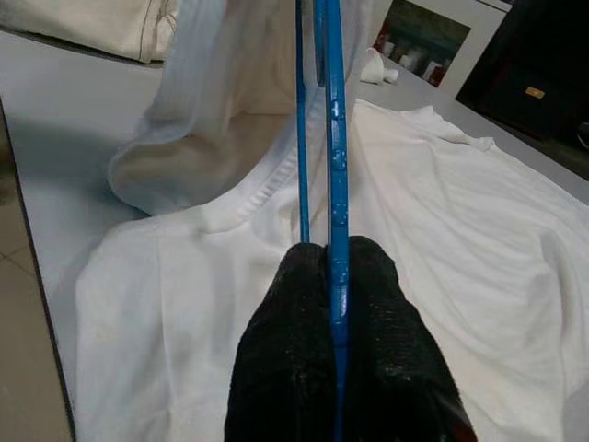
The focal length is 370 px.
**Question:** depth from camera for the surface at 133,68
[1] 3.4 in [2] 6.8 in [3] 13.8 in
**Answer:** 3

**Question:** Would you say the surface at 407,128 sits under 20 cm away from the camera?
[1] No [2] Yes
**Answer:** 1

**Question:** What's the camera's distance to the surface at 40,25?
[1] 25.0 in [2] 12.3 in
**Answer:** 2

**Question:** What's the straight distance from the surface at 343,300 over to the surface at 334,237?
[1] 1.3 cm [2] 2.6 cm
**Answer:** 1

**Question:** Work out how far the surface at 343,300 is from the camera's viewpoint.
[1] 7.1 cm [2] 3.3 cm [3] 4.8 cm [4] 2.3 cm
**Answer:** 1

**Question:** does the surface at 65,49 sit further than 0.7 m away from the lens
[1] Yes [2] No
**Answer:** 2

